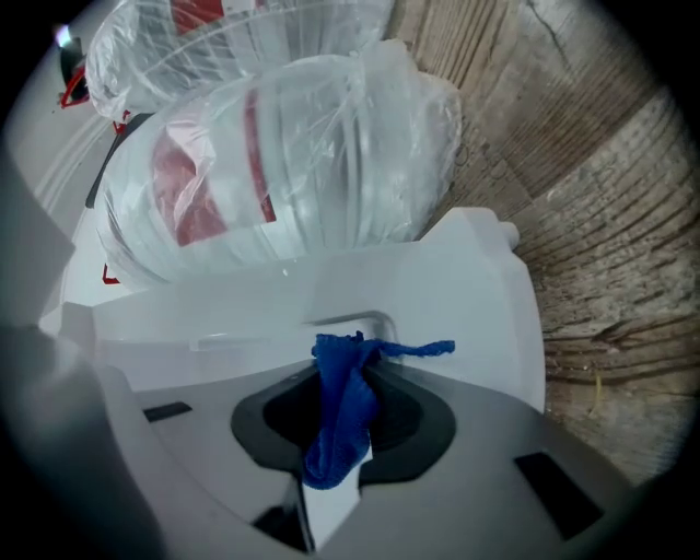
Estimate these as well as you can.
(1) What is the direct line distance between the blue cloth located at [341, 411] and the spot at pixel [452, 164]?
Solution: 19.2 cm
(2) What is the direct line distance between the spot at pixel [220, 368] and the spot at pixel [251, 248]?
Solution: 20.5 cm
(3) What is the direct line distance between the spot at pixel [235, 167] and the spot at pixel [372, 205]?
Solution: 10.6 cm
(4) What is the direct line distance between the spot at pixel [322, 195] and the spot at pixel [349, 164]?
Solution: 3.0 cm
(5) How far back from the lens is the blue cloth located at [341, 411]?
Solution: 7.8 cm
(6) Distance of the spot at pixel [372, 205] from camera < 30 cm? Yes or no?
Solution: yes
